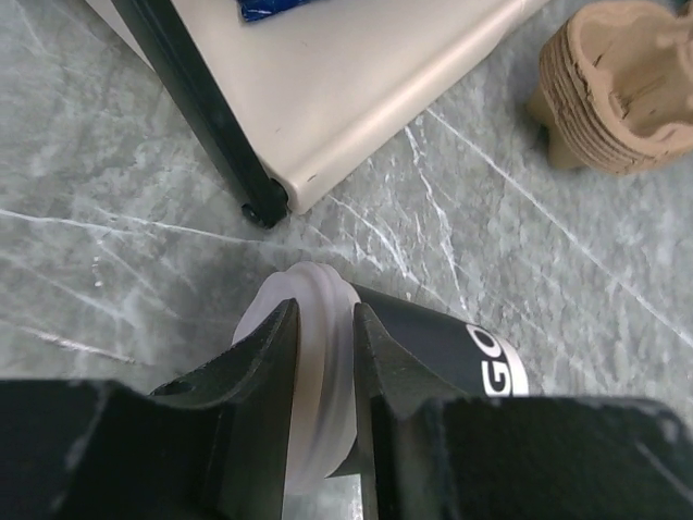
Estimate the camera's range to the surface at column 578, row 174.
317 mm.
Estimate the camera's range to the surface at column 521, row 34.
338 mm.
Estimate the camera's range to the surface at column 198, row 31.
225 mm.
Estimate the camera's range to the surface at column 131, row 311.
210 mm.
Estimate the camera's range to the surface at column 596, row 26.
264 mm.
